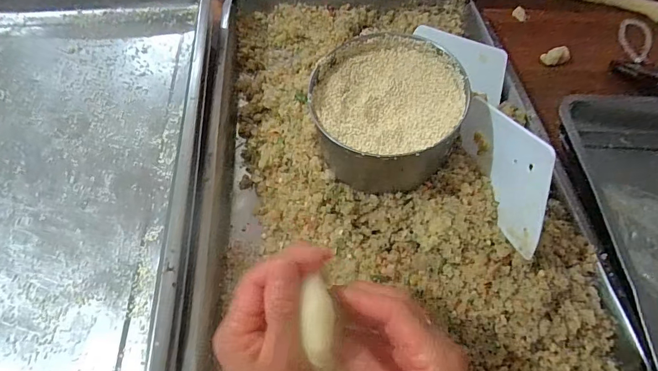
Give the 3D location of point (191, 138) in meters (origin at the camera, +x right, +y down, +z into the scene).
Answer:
(-0.137, -0.047, 0.393)

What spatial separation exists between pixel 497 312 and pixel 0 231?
1.520 ft

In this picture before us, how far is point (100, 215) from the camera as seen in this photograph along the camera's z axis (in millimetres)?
395

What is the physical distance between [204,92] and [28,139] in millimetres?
198

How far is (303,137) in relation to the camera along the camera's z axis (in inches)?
17.00

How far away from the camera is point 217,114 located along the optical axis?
0.458 meters

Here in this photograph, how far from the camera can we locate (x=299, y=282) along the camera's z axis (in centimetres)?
22.6

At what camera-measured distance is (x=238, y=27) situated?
23.42 inches

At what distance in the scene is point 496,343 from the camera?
1.079 feet

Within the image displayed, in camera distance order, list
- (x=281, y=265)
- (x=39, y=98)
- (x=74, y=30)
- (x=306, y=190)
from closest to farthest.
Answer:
1. (x=281, y=265)
2. (x=306, y=190)
3. (x=39, y=98)
4. (x=74, y=30)

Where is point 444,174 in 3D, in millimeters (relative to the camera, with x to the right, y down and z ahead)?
(109, -11, 373)

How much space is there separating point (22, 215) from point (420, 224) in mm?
390

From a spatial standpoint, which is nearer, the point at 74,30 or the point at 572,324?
the point at 572,324

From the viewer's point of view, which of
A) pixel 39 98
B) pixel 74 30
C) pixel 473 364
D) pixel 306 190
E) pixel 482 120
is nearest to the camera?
pixel 473 364

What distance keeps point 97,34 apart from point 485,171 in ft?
1.751

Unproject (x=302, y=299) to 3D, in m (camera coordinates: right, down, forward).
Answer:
(-0.015, 0.064, 0.224)

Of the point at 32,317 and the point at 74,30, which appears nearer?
the point at 32,317

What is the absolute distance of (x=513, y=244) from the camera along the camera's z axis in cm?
33.9

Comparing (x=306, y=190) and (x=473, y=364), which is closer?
(x=473, y=364)

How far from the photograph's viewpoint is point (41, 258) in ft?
1.197

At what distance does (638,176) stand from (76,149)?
64.6 centimetres

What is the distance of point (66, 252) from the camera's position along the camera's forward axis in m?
0.370

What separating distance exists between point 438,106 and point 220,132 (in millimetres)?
242
